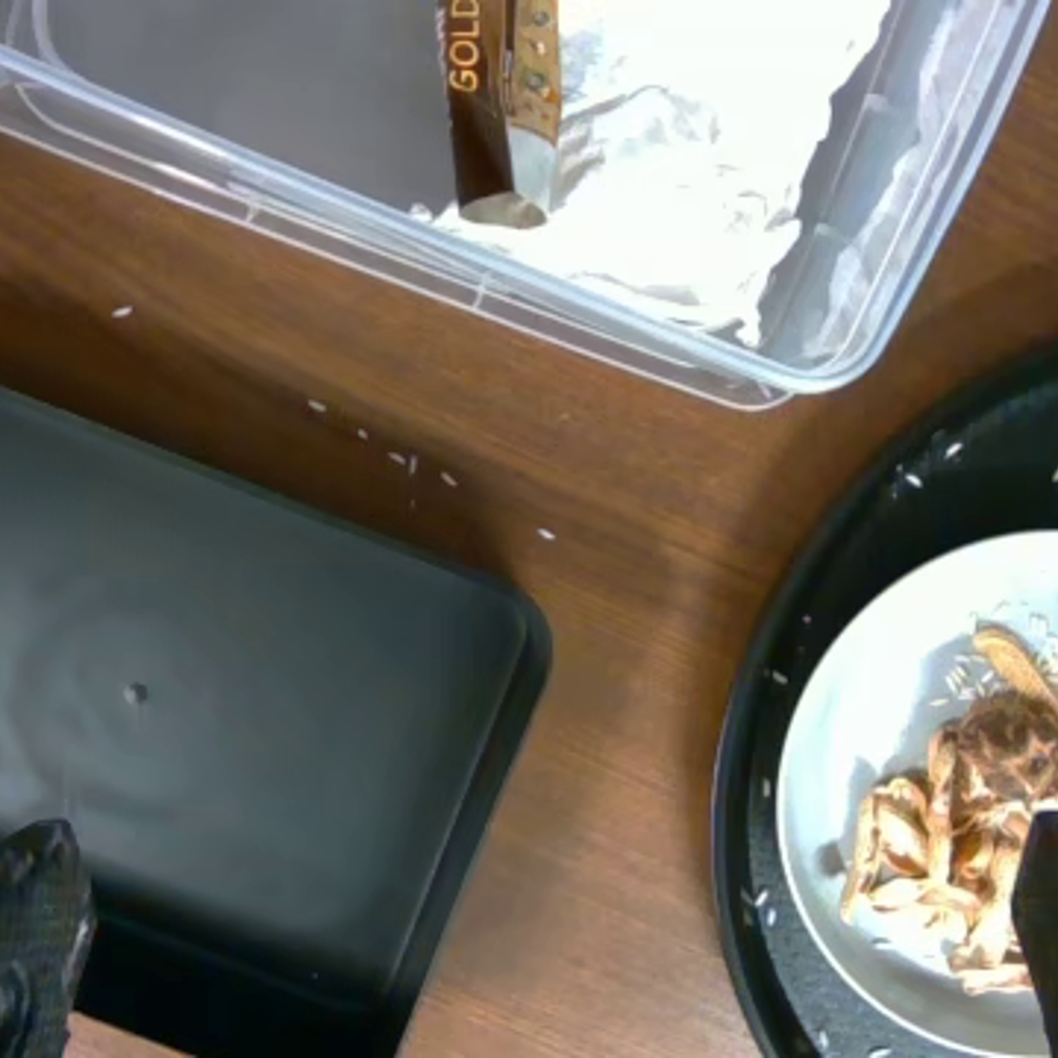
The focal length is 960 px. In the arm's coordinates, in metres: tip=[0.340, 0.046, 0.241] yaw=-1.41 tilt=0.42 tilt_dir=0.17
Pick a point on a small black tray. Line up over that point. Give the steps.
Small black tray: pixel (19, 627)
Spot straight below the gripper: (562, 600)
Offset right in the picture ~ -0.198 m
Offset up in the picture ~ -0.011 m
Picture right, in the arm's axes = (cos(yaw), sin(yaw)) = (cos(-1.41), sin(-1.41)) = (0.160, -0.987)
Picture up, in the arm's axes = (-sin(yaw), cos(yaw)) = (0.987, 0.160)
Move = offset right * picture right + offset up * picture up = -0.198 * (0.160, -0.987) + (-0.011) * (0.987, 0.160) = (-0.043, 0.194) m
New position = tip + move = (0.340, 0.046) + (-0.043, 0.194) = (0.297, 0.240) m
Distance to move = sqrt((-0.043)**2 + 0.194**2) = 0.199 m
Lined up already (within 0.02 m)? 0.199 >= 0.02, so no
